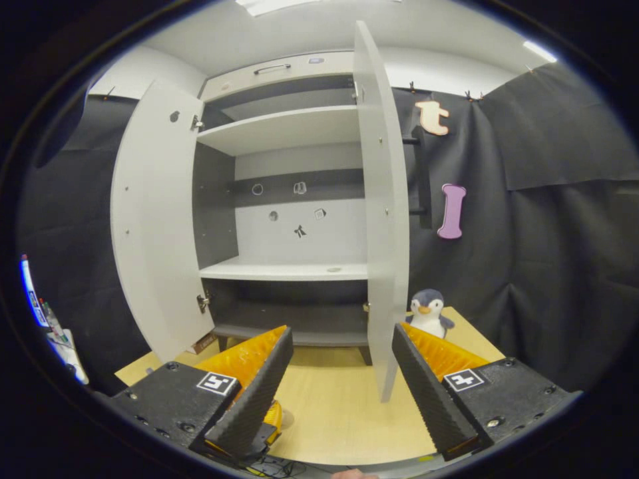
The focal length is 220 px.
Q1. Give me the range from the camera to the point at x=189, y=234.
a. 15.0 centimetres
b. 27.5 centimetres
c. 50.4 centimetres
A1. c

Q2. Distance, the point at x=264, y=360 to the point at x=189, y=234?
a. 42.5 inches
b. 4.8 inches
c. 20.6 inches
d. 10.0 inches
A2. c

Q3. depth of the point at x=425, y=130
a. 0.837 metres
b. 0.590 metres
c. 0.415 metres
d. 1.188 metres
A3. a

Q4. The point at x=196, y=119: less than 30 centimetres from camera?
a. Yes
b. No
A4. b

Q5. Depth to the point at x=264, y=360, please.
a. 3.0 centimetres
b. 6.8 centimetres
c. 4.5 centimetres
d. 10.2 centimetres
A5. d

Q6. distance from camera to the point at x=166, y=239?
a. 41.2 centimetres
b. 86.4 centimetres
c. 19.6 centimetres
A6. a

